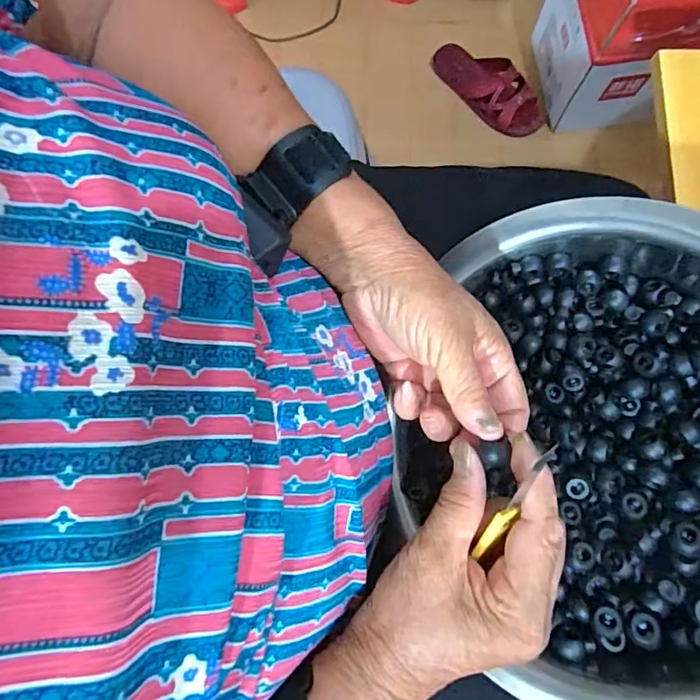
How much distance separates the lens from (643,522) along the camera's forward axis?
307 mm

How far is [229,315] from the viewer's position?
0.662 feet

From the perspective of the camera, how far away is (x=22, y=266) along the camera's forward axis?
15.1 cm

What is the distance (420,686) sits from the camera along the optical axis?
25.5 cm

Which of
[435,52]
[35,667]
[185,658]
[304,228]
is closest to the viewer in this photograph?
[35,667]

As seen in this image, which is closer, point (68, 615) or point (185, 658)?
point (68, 615)

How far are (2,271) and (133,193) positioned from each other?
4.6 centimetres

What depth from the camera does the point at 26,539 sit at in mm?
152

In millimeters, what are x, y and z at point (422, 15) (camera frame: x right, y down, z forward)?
(143, -645, 908)

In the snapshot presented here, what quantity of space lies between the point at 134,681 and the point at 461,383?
0.573 ft

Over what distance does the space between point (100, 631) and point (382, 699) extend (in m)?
0.15

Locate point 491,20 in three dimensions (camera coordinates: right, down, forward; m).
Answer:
(0.268, -0.620, 0.878)

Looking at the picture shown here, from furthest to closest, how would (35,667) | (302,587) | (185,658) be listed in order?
(302,587) > (185,658) > (35,667)

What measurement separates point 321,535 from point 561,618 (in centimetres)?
17.4

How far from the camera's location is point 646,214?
28.8 centimetres

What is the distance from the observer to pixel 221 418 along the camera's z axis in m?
0.19

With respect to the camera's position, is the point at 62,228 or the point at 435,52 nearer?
the point at 62,228

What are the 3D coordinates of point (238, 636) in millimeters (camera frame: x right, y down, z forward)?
(-39, 101, 202)

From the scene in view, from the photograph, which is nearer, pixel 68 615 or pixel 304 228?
pixel 68 615

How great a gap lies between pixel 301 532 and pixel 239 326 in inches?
4.15

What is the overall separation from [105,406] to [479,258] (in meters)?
0.27

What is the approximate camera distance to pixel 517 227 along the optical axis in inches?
13.51

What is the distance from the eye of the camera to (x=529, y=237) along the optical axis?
0.33 meters
